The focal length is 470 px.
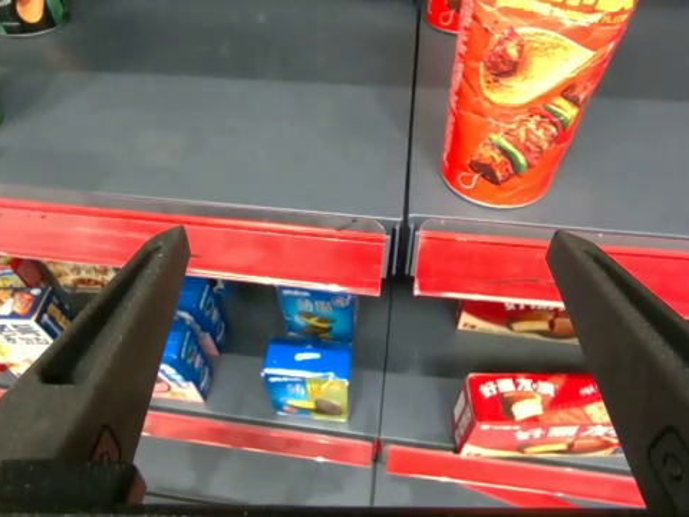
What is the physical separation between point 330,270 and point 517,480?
0.422 metres

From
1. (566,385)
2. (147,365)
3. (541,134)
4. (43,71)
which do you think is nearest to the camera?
(147,365)

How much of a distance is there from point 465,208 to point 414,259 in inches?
1.63

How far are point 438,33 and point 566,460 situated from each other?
0.476 metres

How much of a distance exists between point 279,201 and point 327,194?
0.030 metres

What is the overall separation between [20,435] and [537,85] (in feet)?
0.733

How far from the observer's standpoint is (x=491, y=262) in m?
0.269

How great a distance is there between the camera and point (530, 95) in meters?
0.216

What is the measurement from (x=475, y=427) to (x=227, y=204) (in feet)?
1.192

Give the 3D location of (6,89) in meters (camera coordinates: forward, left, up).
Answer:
(0.366, 0.269, 0.134)

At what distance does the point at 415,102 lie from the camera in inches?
13.33

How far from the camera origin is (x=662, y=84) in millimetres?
341

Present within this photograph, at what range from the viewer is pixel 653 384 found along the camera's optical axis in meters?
0.083

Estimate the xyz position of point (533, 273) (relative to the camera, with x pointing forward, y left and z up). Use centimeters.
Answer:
(26.9, -10.8, -0.9)

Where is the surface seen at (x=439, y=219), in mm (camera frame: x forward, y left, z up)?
(269, -54, 23)

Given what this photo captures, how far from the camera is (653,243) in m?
0.257

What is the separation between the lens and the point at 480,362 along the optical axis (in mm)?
606

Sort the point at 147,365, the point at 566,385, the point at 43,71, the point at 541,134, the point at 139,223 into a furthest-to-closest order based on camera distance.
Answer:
the point at 566,385
the point at 43,71
the point at 139,223
the point at 541,134
the point at 147,365

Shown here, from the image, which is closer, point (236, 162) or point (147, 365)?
point (147, 365)

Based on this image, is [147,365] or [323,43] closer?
[147,365]

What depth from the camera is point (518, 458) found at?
0.542 metres

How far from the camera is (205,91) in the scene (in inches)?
13.93

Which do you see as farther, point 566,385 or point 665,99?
point 566,385
